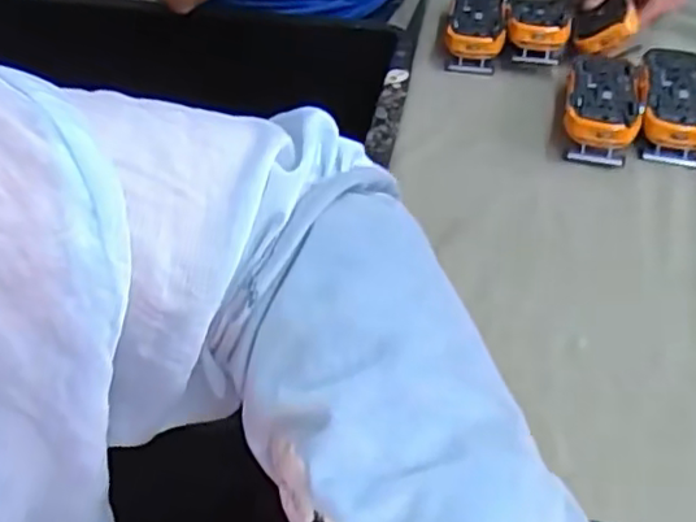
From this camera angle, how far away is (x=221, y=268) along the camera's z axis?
0.882 feet

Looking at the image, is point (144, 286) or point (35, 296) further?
point (144, 286)

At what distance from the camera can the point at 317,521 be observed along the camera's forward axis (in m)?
0.26

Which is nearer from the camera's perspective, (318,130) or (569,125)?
(318,130)

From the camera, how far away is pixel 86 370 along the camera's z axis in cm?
25.8

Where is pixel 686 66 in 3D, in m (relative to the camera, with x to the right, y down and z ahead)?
(0.275, -0.159, 0.635)

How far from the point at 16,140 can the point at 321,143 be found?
119 mm

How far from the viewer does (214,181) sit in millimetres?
273

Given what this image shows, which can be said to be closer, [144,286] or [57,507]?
[144,286]

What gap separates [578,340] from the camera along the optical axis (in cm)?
46.7

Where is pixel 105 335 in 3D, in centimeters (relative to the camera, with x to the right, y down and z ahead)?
(-8.2, 2.5, 25.3)

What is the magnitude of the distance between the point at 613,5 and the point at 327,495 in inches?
23.34

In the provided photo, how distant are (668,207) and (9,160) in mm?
467

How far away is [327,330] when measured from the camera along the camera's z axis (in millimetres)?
270

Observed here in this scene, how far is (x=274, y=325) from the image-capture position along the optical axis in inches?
10.91

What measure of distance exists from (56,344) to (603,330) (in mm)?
336

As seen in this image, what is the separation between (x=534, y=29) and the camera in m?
0.66

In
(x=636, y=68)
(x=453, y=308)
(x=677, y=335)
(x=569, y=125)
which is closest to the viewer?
(x=453, y=308)

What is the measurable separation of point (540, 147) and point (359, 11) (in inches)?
15.04

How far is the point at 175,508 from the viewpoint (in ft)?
2.07

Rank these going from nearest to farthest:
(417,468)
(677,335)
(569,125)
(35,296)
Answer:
(35,296) < (417,468) < (677,335) < (569,125)

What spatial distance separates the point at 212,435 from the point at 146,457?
2.70 inches

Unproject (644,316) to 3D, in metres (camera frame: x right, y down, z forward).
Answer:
(0.178, 0.033, 0.478)
